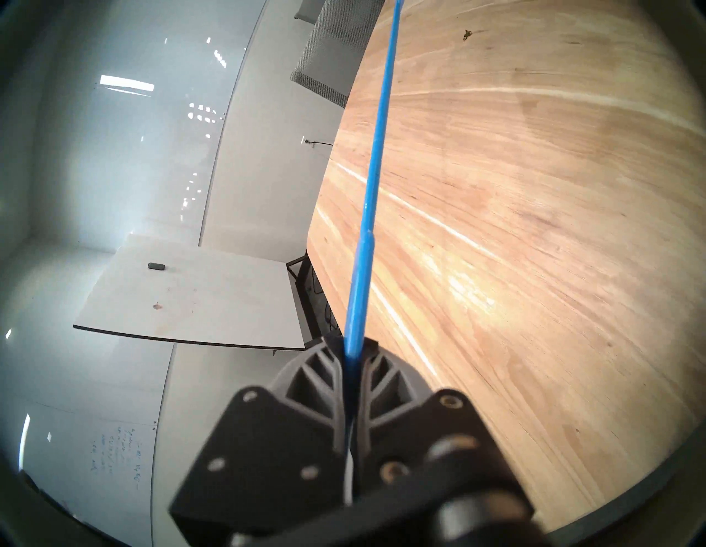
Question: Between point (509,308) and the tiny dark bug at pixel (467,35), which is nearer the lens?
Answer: point (509,308)

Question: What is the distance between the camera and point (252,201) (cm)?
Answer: 255.8 centimeters

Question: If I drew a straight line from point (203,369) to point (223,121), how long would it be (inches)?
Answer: 78.5 inches

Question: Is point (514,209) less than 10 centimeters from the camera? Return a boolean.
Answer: false

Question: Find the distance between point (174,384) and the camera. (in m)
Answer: 1.561 meters

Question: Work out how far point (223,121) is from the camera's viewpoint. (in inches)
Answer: 83.4 inches

